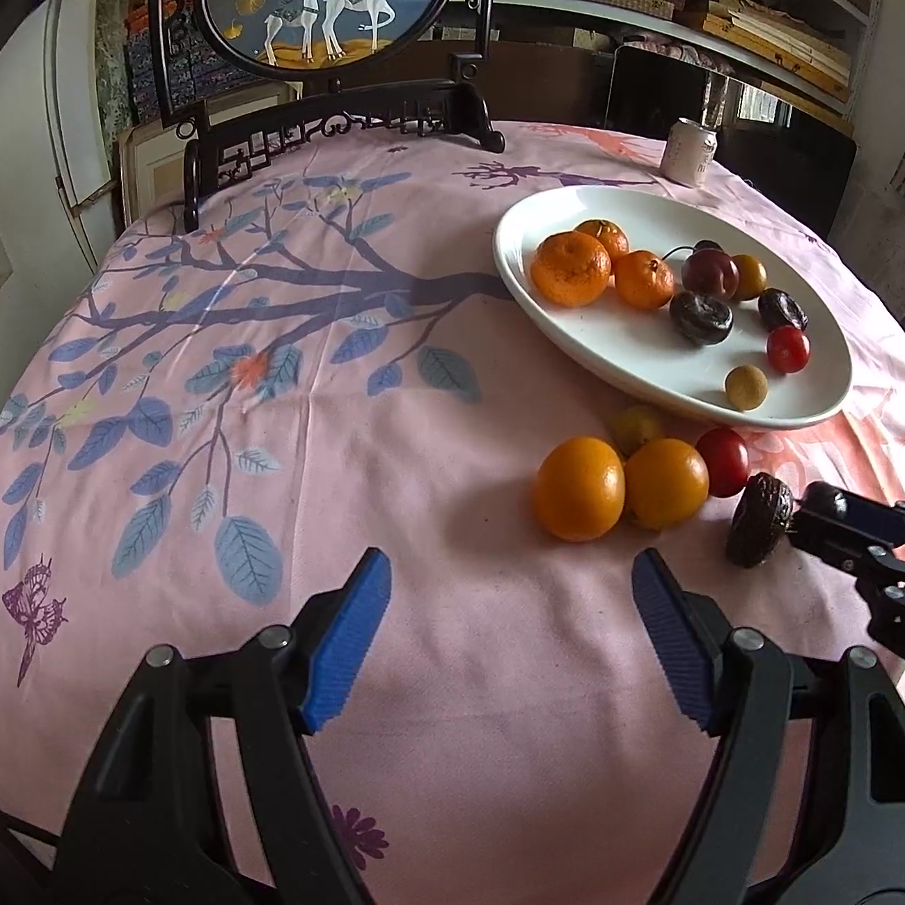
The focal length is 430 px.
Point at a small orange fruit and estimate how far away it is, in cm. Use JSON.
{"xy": [580, 482], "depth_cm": 14.6}
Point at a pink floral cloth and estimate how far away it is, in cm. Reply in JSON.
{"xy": [302, 381], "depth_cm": 19.6}
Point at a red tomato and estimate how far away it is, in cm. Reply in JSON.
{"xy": [789, 350], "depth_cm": 21.7}
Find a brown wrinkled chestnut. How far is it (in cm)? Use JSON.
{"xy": [766, 504], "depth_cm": 14.8}
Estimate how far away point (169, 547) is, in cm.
13.7
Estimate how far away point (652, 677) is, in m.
0.133
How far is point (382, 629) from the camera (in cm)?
13.6
